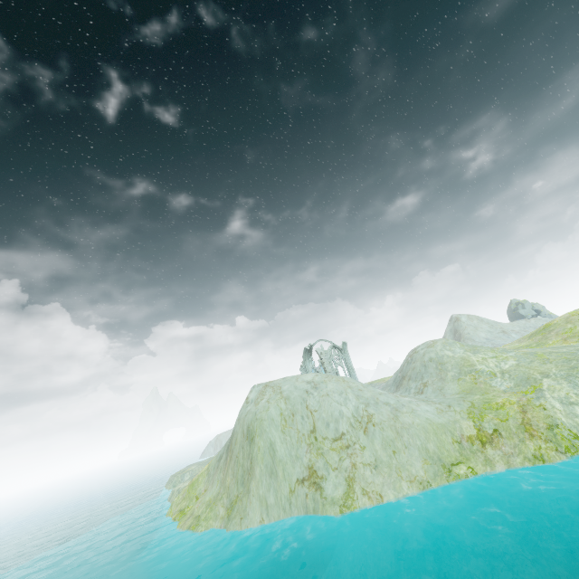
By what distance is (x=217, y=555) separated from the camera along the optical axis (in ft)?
59.7

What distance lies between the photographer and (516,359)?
22469 millimetres

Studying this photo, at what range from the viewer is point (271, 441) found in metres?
21.1

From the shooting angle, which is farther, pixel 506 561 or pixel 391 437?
pixel 391 437

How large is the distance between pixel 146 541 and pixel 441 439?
3142cm

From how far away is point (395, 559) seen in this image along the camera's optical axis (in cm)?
1358

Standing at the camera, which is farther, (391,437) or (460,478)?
(391,437)

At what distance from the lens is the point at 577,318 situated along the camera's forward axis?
29.6 m

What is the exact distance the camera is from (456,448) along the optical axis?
17625 millimetres

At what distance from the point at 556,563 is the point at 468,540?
3114mm

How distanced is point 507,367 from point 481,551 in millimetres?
13499

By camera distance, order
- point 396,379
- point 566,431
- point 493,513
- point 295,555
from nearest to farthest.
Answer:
point 493,513 < point 566,431 < point 295,555 < point 396,379

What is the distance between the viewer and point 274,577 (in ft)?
53.4

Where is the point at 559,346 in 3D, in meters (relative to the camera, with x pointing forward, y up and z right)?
(25.12, -4.99, 23.44)

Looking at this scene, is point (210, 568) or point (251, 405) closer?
point (210, 568)

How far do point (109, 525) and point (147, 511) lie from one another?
552cm

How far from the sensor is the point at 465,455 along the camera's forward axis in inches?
675

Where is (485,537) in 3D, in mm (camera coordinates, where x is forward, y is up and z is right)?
(13156, -11286, 8901)

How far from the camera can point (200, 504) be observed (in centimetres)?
2398

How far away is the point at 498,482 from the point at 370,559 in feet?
25.6

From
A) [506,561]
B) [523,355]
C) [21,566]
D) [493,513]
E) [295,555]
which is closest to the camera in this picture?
[506,561]

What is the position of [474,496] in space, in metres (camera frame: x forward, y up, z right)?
(15.11, -10.79, 9.66)

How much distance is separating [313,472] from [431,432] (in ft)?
26.4
